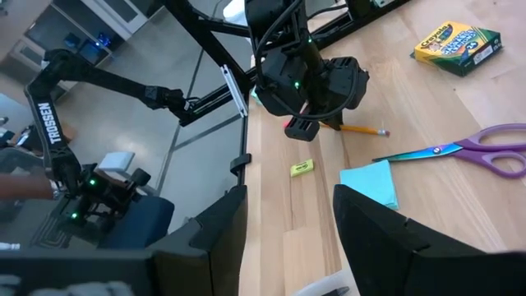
Operator: How far should you strafe to line up with the purple-handled scissors?
A. right: 26 cm
B. left: 26 cm
Robot: A. right: 26 cm
Operator: camera to the purple-handled scissors distance pls
A. 36 cm
B. 52 cm
Robot: A. 36 cm
